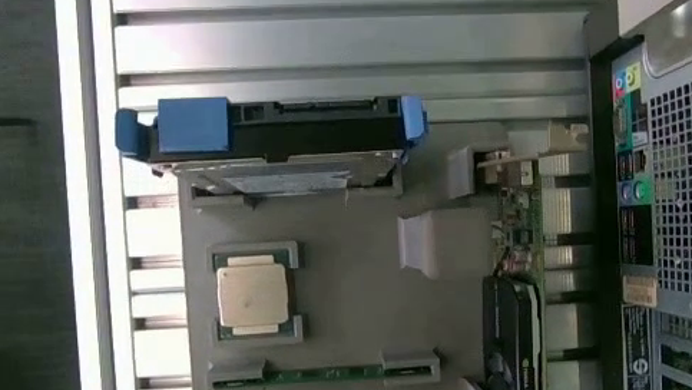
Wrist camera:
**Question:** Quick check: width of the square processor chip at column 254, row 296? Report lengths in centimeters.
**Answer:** 4.4 centimeters or so.

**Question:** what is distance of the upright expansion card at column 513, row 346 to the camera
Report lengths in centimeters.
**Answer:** Approximately 31.0 centimeters.

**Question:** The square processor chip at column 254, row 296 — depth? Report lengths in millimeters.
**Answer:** Approximately 354 millimeters.

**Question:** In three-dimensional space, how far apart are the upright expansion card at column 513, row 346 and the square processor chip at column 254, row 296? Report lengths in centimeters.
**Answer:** I'd say 15.9 centimeters.

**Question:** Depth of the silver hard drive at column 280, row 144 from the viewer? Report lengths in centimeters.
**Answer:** I'd estimate 22.0 centimeters.

